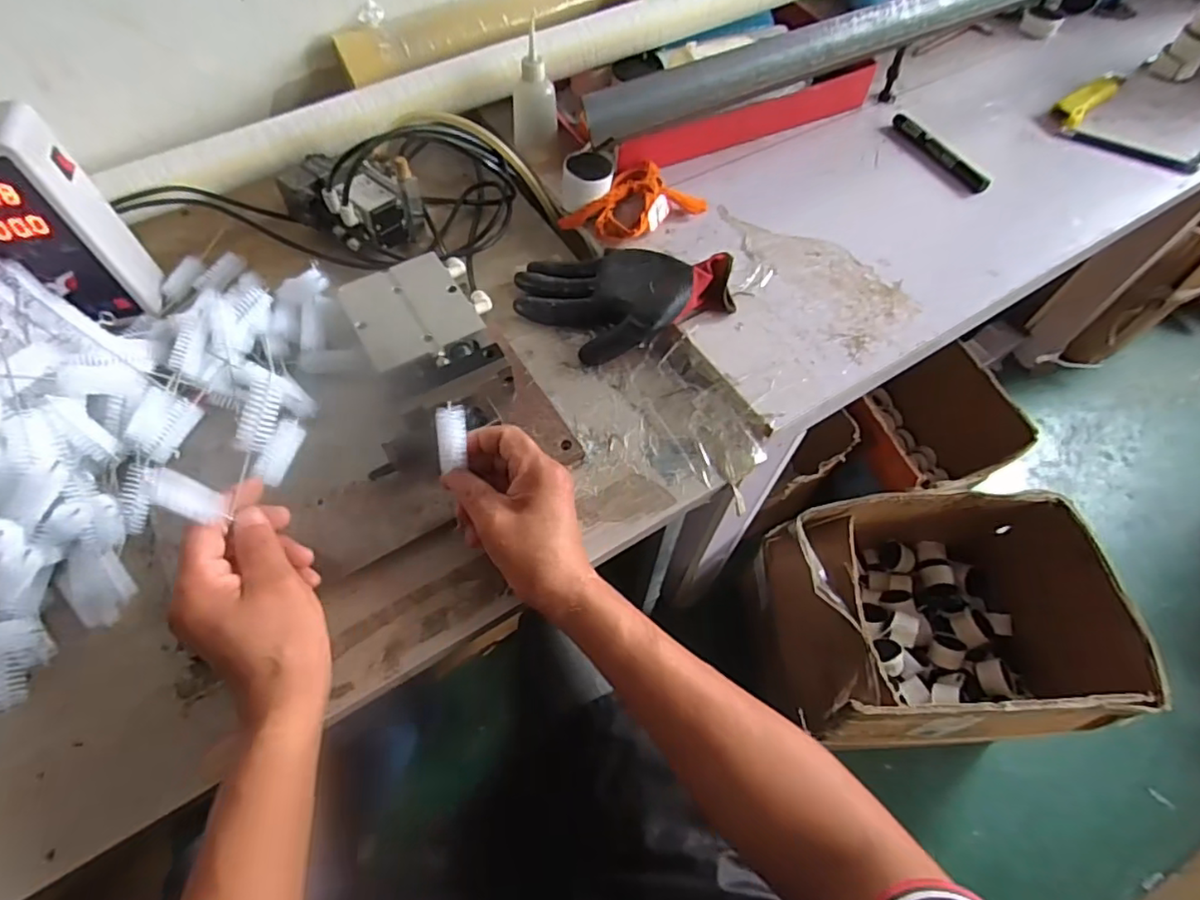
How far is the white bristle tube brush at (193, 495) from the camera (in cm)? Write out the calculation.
Opposite edges: (146, 480), (230, 517)
Real size across the line of sight ≈ 5.4 cm
Apparent size = sqrt((230 - 146)^2 + (517 - 480)^2) = 92 px
Focal length ≈ 590 px
Distance = focal length * real size / apparent size = 590 * 5.4 / 92 = 34.6 cm
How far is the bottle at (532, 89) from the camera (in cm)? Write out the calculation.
Opposite edges: (532, 17), (532, 161)
Real size across the line of sight ≈ 15.0 cm
Apparent size = 161 - 17 = 144 px
Distance = focal length * real size / apparent size = 590 * 15.0 / 144 = 61.5 cm
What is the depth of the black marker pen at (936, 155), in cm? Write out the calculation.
Opposite edges: (892, 117), (986, 190)
Real size across the line of sight ≈ 13.7 cm
Apparent size = sqrt((986 - 892)^2 + (190 - 117)^2) = 119 px
Distance = focal length * real size / apparent size = 590 * 13.7 / 119 = 67.9 cm
